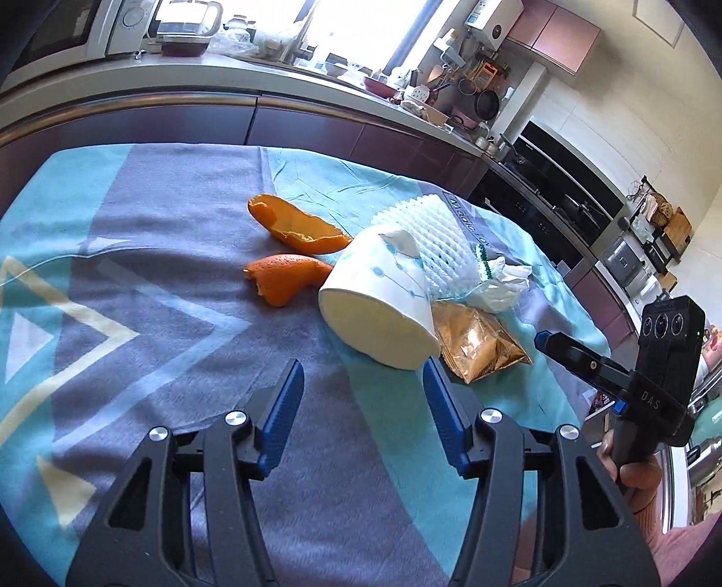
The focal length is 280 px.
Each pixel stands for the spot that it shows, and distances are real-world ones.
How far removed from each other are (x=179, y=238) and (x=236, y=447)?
0.507 ft

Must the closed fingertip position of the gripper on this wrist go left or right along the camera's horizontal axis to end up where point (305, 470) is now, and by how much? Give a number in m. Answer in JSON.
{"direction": "left", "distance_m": 0.027}

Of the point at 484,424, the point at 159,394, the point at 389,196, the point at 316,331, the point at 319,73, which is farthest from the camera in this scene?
the point at 319,73

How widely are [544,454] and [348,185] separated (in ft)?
1.103

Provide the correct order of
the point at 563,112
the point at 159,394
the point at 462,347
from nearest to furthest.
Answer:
the point at 159,394 → the point at 462,347 → the point at 563,112

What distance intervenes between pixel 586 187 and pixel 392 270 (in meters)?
2.018

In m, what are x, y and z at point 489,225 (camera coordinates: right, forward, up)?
(0.257, 0.513, 0.137)

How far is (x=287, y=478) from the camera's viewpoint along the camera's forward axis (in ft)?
0.334

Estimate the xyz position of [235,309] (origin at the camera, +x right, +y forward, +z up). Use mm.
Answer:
(-74, 150, -10)

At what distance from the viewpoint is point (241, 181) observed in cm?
23.8

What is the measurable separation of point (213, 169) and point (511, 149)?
1.775 m

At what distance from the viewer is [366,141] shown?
28.82 inches

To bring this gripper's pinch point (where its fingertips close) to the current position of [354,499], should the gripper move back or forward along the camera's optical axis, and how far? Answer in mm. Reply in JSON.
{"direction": "back", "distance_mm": 24}

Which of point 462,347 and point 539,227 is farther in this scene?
point 539,227

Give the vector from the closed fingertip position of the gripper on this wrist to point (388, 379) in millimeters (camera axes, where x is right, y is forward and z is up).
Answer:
(16, 36, -19)

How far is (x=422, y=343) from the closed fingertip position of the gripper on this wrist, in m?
0.040

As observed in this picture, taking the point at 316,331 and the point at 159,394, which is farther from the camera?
the point at 316,331

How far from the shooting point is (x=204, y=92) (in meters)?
0.333

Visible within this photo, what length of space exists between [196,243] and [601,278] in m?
1.843

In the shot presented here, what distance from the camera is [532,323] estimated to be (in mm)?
303

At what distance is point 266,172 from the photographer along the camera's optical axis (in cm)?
26.7

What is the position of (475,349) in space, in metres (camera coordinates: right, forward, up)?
(0.086, 0.197, -0.043)

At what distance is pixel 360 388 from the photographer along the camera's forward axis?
15.4cm

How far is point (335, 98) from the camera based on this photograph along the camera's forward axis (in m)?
0.539

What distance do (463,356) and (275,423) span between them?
15.3cm

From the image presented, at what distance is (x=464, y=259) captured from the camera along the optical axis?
214 mm

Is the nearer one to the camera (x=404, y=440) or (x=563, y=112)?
(x=404, y=440)
